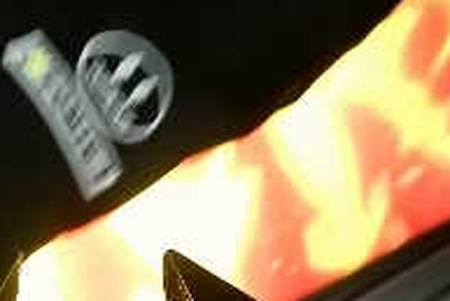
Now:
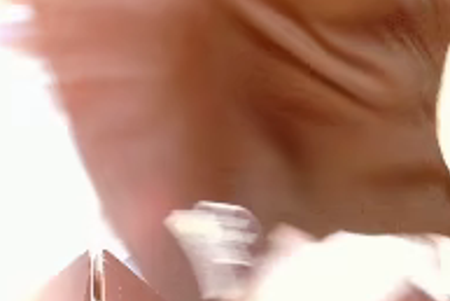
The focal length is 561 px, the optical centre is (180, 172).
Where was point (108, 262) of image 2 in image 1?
on the gripper
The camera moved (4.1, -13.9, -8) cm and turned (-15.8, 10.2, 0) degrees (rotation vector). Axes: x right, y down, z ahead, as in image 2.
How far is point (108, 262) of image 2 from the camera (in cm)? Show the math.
Match in image 1: it moves with the camera, so can't triangulate
Depth by eye ≈ 15.0 cm
